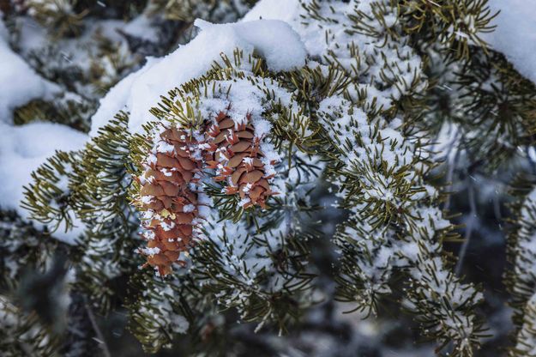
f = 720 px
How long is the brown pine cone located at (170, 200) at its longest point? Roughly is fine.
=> 70 millimetres
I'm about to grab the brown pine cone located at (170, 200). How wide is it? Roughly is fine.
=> 28 millimetres
